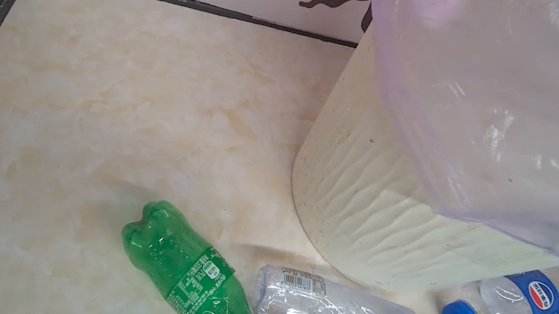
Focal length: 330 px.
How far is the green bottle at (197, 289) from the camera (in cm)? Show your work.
True size ~ 5.7 cm
Edges: (176, 310), (227, 263)
Size in pixels = sqrt((227 - 176)**2 + (310 - 263)**2) = 69 px
Distance = focal length * true size / size in pixels = 330 * 5.7 / 69 = 27.3 cm
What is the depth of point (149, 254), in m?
0.291
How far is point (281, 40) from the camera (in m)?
0.533
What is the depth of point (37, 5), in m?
0.451
